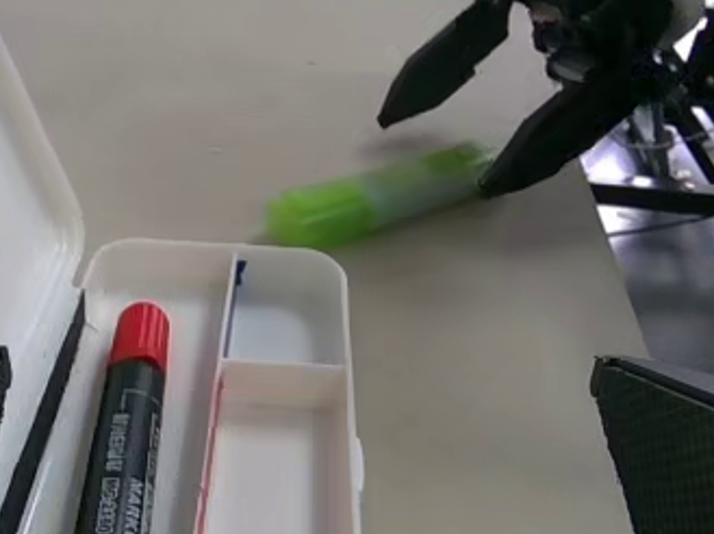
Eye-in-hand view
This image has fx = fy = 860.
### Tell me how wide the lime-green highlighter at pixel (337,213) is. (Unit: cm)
Something like 2.2 cm.

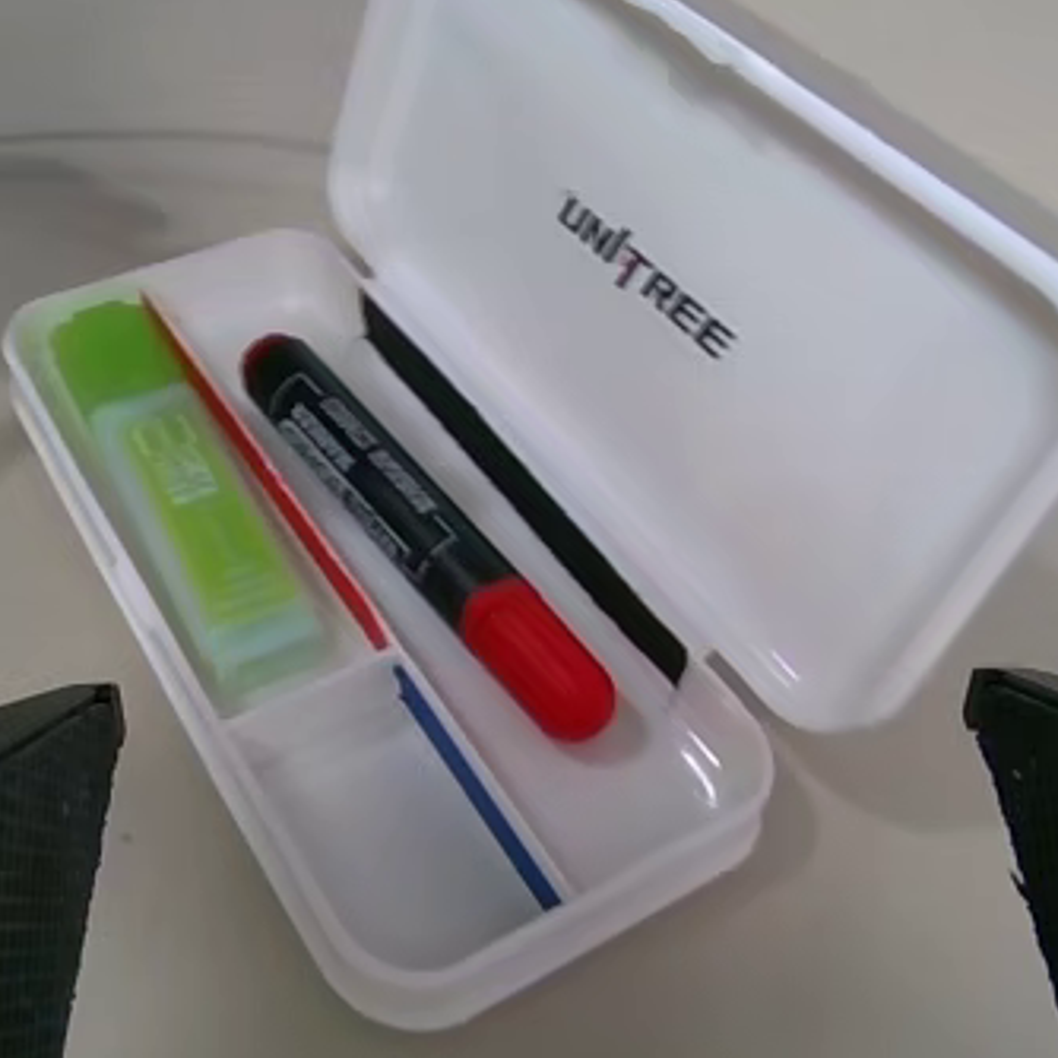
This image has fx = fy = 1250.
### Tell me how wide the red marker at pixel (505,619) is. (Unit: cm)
Something like 1.6 cm.

